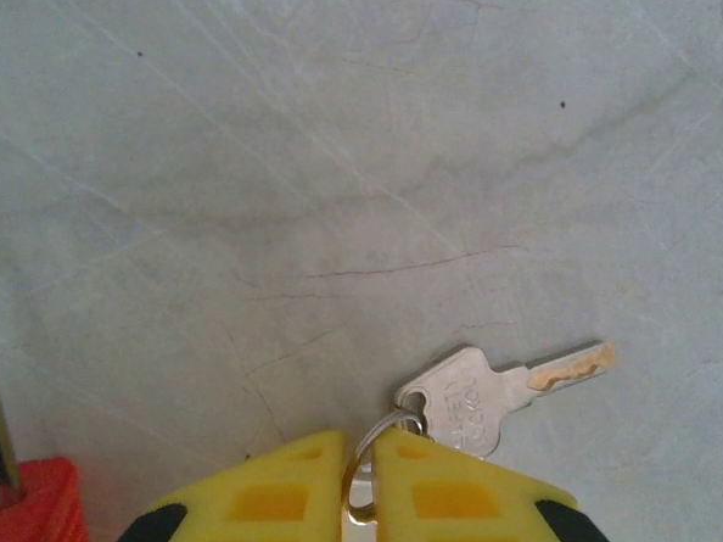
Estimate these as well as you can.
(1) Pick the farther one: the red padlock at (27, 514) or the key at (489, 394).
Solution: The key.
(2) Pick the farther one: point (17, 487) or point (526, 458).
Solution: Point (526, 458).
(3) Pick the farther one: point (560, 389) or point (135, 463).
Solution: Point (560, 389).
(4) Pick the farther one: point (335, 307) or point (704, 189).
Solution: Point (704, 189).
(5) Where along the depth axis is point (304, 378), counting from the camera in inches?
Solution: 3.5in.
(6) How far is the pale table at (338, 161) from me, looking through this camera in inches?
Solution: 3.2in.
